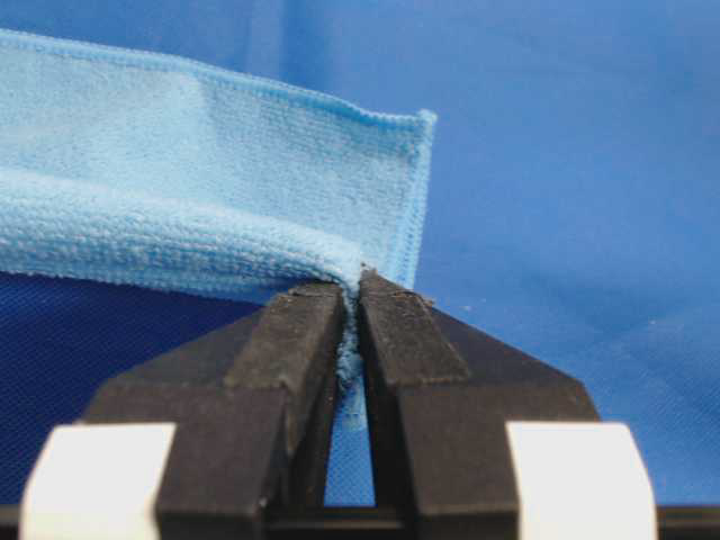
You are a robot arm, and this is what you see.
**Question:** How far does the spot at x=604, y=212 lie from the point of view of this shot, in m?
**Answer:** Maybe 0.256 m.

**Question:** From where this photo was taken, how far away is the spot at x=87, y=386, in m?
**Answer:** The camera is 0.169 m from the spot at x=87, y=386.

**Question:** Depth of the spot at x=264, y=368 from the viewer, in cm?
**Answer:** It's roughly 9.0 cm from the lens.

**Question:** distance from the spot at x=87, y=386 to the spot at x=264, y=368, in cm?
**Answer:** Around 9.5 cm.

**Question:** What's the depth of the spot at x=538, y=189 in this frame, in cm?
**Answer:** About 25.2 cm.

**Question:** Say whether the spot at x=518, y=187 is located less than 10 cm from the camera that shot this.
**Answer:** Nope.

